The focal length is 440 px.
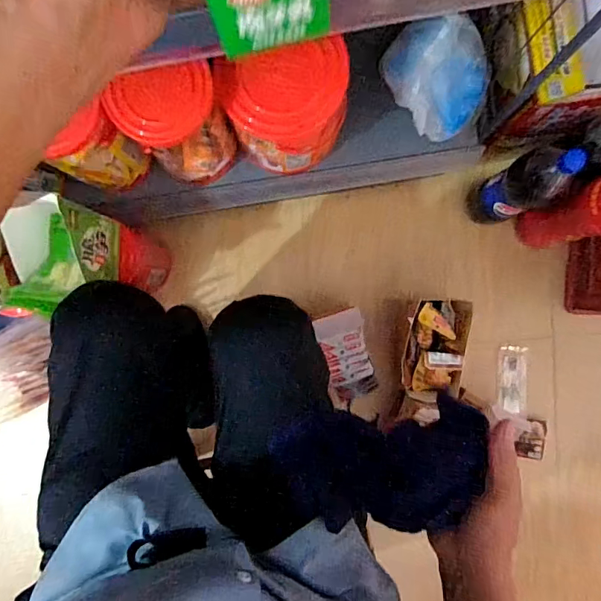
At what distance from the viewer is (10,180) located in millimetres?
236

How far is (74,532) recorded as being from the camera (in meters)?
0.423

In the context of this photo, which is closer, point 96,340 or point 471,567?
point 471,567

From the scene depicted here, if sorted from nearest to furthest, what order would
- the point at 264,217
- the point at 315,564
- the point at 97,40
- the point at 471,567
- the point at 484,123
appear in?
the point at 97,40 < the point at 471,567 < the point at 315,564 < the point at 484,123 < the point at 264,217

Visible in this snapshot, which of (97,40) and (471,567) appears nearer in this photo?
(97,40)

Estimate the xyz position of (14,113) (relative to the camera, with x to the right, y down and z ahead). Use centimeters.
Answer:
(-14.2, -9.2, 22.6)

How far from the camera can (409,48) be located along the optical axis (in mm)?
658

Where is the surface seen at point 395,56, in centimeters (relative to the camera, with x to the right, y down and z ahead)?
(14.2, -36.0, 67.7)

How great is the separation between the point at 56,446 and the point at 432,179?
78.9 cm

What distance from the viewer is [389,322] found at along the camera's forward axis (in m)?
0.898

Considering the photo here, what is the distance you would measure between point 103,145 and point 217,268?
356 millimetres

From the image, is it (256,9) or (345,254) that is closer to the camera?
(256,9)

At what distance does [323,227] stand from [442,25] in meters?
0.389

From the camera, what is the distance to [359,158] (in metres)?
0.764

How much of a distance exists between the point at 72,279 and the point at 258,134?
0.323m

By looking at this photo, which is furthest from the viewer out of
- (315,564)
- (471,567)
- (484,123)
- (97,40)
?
(484,123)

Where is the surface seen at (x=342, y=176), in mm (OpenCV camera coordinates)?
(76, -218, 795)

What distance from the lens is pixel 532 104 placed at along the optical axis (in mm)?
626

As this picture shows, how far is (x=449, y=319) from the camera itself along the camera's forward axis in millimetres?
772

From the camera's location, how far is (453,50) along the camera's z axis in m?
0.658

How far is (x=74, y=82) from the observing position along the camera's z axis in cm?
24.0

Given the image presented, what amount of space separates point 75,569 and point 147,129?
49.5 cm

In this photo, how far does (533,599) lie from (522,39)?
1.086 metres
